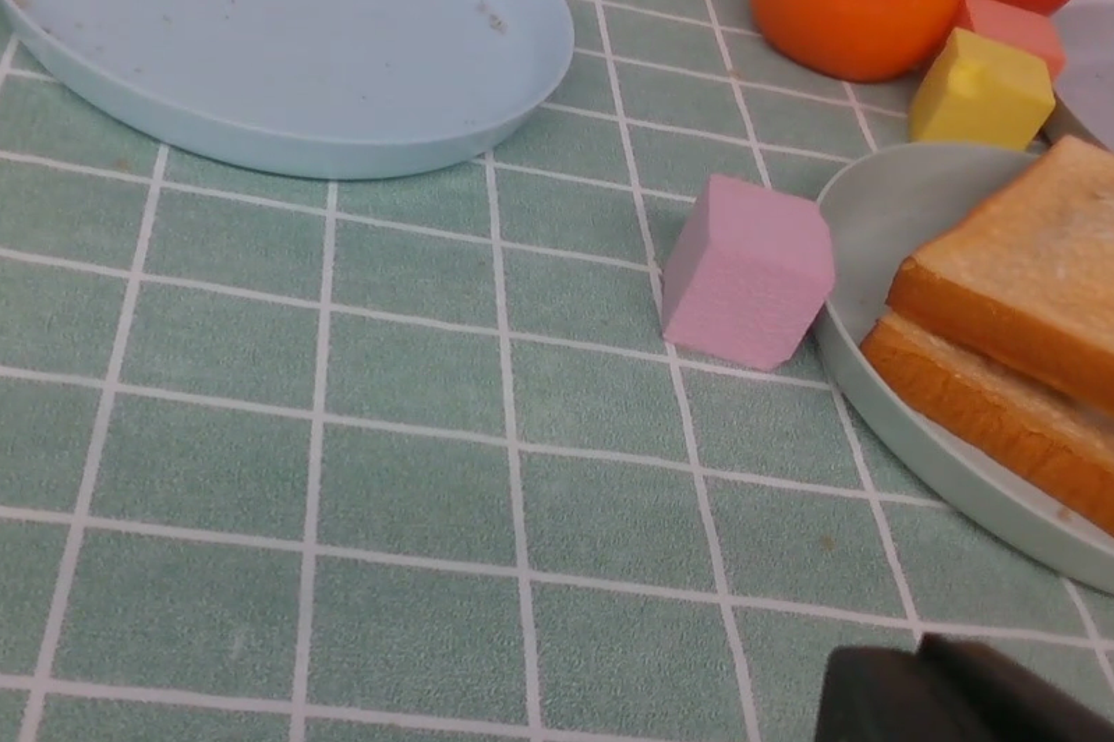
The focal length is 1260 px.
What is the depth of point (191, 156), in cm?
37.5
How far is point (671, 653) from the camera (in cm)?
28.8
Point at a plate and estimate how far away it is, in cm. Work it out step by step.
Pixel: (317, 41)
Endpoints: (24, 43), (572, 43)
Span in pixels = 572 - 24 = 548 px
True span ≈ 18.8 cm
Depth = focal length × true span / span in pixels = 1260 × 18.8 / 548 = 43.2 cm
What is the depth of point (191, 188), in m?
0.365
